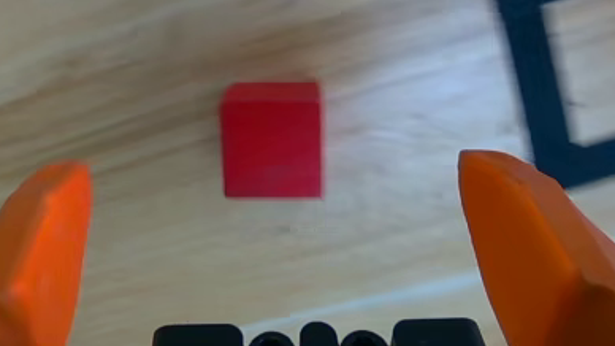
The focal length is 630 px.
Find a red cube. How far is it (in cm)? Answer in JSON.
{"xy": [271, 138], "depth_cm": 23.3}
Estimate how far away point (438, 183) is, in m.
0.280
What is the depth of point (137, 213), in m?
0.299
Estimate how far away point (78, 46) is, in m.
0.280
